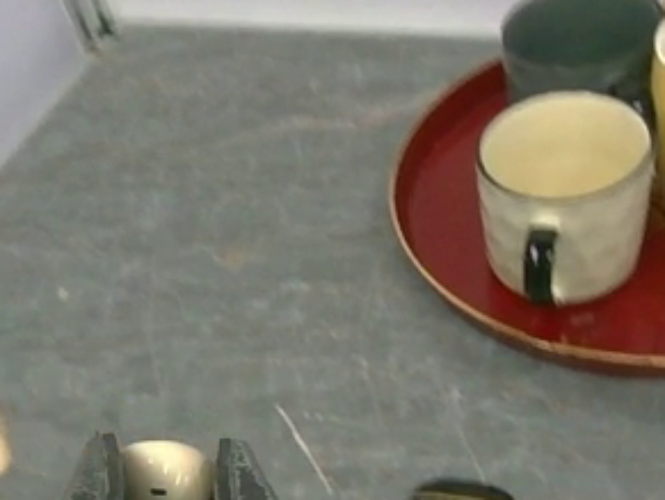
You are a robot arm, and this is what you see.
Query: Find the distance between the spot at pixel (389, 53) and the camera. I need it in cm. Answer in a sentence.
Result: The distance from the camera to the spot at pixel (389, 53) is 75.6 cm.
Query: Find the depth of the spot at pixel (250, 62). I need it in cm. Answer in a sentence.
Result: The spot at pixel (250, 62) lies at roughly 78.9 cm from the camera.
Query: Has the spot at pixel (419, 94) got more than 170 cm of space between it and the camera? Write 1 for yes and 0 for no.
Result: 0
